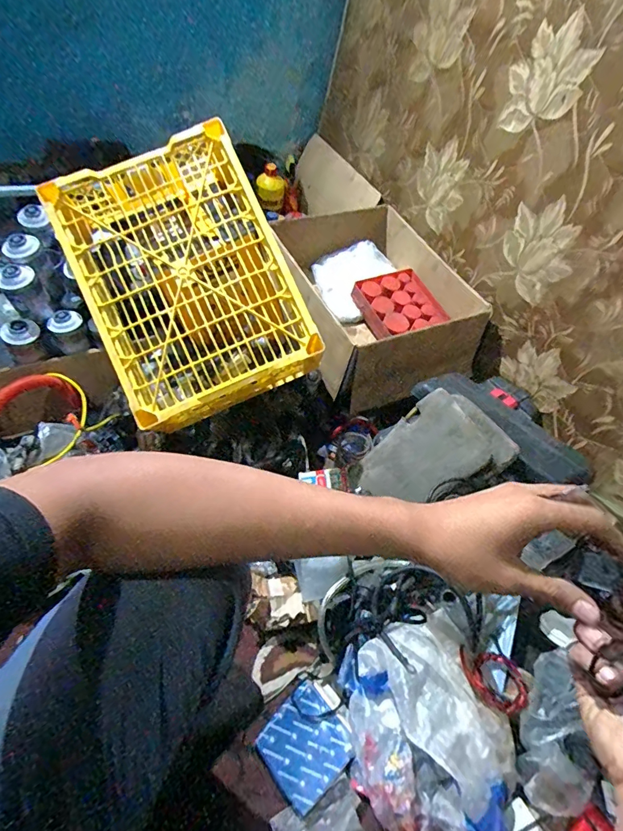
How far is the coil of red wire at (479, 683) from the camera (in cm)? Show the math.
Endpoints: (460, 648), (526, 706)
True span ≈ 13.3 cm
Span in pixels = √((526 - 460)² + (706 - 648)²) = 88 px
Focal length ≈ 430 px
Depth = focal length × true span / span in pixels = 430 × 13.3 / 88 = 65.0 cm
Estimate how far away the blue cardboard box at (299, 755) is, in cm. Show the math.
Endpoints: (339, 698), (271, 776)
True span ≈ 15.1 cm
Span in pixels = √((339 - 271)² + (776 - 698)²) = 103 px
Depth = focal length × true span / span in pixels = 430 × 15.1 / 103 = 63.0 cm
